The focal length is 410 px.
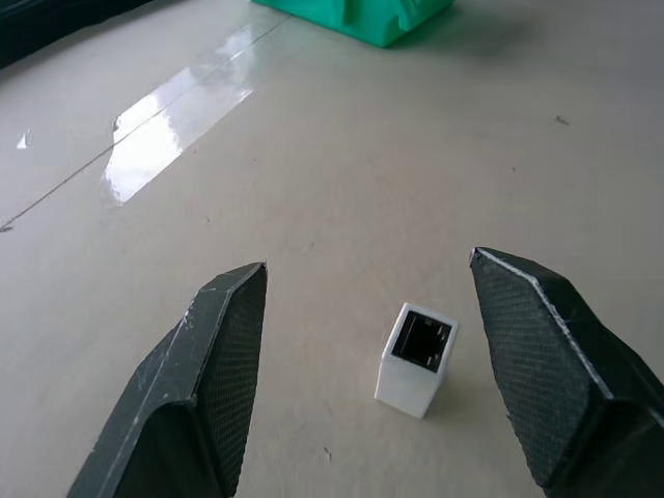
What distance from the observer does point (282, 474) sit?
0.124 meters

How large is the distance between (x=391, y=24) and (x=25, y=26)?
282 millimetres

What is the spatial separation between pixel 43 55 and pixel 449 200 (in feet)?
1.039

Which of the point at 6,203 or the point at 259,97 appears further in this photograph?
the point at 259,97

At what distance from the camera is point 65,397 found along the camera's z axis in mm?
141

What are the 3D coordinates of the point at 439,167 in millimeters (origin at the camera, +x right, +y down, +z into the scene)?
(55, -42, 210)

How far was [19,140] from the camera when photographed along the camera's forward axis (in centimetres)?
23.6

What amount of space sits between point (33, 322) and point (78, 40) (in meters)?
0.258

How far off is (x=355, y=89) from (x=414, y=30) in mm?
90

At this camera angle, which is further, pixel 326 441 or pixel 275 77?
pixel 275 77

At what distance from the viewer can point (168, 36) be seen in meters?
0.310

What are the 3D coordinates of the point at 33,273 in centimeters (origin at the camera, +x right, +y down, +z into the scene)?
(-13.0, 1.0, 17.7)

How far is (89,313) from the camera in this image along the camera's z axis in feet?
0.534

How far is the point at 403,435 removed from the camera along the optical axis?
0.130 m

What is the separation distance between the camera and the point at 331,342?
0.151 meters

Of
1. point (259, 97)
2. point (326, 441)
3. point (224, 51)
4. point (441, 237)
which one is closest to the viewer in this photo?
point (326, 441)

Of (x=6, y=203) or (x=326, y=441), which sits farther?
(x=6, y=203)

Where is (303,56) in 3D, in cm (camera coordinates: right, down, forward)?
(-2.0, -13.5, 28.5)

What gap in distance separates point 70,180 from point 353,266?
16.0 centimetres

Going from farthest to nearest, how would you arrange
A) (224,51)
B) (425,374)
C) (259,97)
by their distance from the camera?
1. (224,51)
2. (259,97)
3. (425,374)

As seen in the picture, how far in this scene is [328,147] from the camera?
223 millimetres

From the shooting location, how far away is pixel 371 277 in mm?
169

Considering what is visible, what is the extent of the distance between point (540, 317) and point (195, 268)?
0.142m
